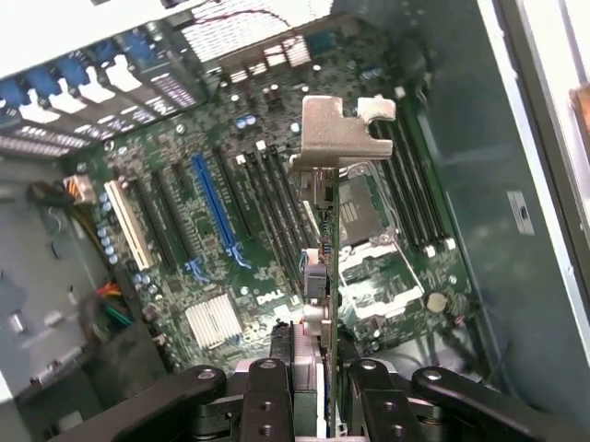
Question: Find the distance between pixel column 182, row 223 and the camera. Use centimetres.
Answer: 34.5 centimetres.

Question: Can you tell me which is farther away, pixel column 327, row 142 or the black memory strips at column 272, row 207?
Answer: The black memory strips at column 272, row 207.

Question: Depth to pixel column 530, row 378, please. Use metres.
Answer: 0.307 metres.

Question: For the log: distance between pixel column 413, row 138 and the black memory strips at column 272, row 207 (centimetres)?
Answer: 14.8 centimetres.

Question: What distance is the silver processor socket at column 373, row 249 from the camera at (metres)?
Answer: 0.343 metres.

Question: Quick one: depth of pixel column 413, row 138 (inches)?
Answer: 13.5 inches.

